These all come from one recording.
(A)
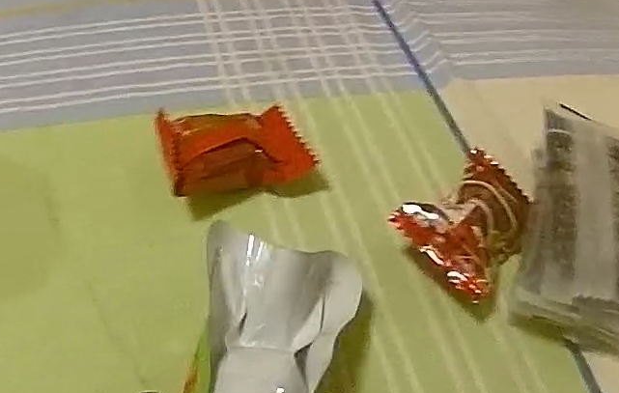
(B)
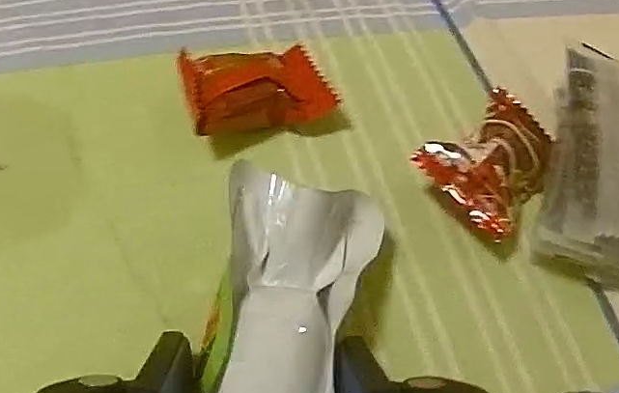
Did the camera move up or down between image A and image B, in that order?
Down
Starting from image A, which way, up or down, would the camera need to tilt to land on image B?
Down
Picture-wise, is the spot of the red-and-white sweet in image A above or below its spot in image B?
Below
